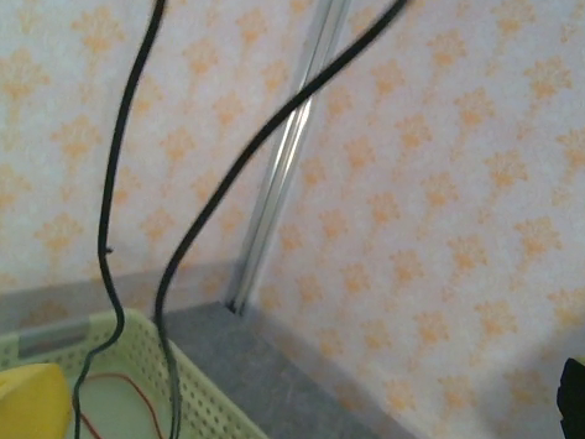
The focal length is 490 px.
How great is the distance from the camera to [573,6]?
1.818 feet

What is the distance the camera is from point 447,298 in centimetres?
68.2

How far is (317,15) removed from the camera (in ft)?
2.45

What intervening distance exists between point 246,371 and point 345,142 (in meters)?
0.38

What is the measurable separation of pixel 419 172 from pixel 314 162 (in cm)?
18.8

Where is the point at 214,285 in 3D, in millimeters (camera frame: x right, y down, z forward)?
(-138, 116, 875)

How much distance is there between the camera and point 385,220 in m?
0.73

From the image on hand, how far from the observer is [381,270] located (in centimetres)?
74.5

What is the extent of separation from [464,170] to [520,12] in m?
0.21

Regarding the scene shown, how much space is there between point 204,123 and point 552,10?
1.550 ft

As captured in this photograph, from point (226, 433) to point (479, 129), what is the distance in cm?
48.8

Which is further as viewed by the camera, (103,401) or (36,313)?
(36,313)

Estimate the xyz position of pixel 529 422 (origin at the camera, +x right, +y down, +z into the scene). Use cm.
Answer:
(30.8, 26.3, 62.3)

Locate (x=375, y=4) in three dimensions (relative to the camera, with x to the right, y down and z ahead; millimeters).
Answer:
(125, -324, 717)

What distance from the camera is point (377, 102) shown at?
0.73 metres

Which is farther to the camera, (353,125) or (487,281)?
(353,125)

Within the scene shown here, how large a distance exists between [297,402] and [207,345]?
163 mm

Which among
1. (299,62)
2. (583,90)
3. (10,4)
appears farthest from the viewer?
(299,62)

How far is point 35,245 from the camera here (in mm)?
593

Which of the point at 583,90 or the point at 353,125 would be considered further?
the point at 353,125

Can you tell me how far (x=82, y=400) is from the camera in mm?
584

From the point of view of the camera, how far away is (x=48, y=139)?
0.55 m

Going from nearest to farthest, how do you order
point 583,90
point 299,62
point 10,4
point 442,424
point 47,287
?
point 10,4 → point 583,90 → point 47,287 → point 442,424 → point 299,62
